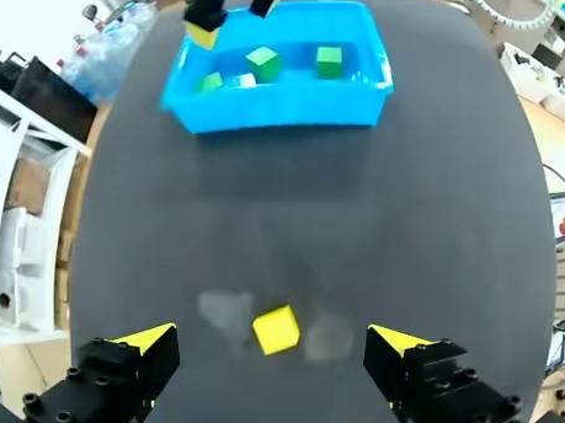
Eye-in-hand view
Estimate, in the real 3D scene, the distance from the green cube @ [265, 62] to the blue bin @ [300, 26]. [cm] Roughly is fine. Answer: approx 9 cm
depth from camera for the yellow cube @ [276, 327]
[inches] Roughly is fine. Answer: Approximately 8 in.
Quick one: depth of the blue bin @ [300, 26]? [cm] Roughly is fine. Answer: 27 cm or so.
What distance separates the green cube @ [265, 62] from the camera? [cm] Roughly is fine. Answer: Maybe 26 cm.
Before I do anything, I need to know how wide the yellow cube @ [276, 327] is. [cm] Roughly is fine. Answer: Maybe 4 cm.
